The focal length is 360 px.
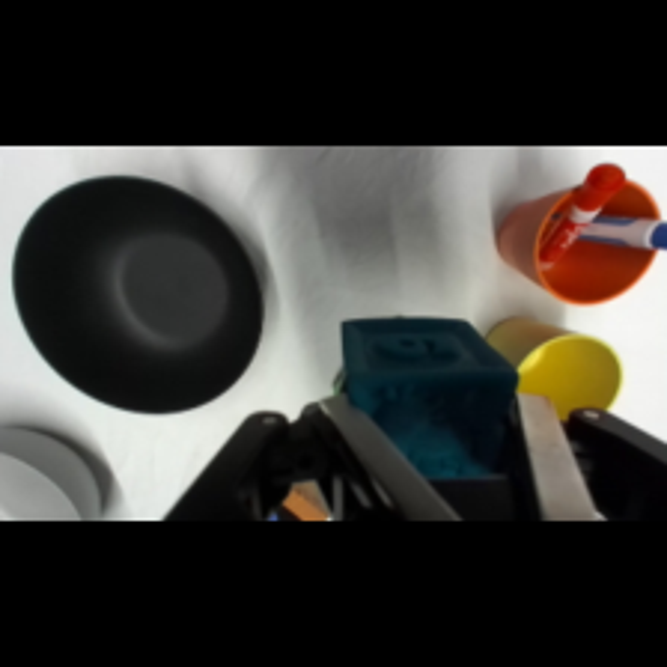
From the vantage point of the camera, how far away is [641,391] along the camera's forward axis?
0.349 meters

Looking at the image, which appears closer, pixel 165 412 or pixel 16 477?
pixel 165 412

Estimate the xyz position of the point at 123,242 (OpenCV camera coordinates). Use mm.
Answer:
(-175, -79, 298)

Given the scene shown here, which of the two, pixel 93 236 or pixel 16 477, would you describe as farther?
pixel 16 477

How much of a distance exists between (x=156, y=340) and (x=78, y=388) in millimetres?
73

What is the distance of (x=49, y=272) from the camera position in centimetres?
26.7

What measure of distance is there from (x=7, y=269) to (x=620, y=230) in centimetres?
46.8

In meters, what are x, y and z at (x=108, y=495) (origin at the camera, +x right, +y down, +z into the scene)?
(-0.237, 0.166, 0.378)

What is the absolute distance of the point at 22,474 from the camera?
36.8cm

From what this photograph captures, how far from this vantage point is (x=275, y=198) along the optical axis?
295 mm

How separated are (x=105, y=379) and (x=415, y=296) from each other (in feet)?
0.873

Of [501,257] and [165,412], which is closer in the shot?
[165,412]

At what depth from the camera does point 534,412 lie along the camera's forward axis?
101 mm

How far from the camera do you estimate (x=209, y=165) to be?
28.7 centimetres

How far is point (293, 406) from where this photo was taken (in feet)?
1.147

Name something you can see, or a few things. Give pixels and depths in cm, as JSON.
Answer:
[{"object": "blue cube", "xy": [430, 391], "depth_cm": 10.8}]

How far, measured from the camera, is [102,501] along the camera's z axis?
38.0 centimetres

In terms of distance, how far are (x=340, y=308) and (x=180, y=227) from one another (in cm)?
14.9
